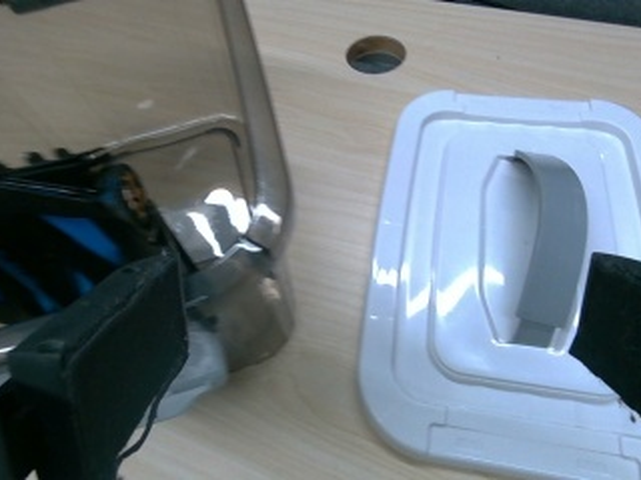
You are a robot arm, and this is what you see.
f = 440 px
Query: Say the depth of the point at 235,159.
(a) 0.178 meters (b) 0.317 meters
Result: b
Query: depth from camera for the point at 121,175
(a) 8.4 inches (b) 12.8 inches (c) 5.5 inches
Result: c
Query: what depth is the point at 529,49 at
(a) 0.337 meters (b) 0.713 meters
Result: a
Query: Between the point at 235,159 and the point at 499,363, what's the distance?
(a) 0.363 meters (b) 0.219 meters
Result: b
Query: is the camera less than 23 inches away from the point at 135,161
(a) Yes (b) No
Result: a
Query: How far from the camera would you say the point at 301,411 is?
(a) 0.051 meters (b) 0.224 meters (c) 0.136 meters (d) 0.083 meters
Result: b
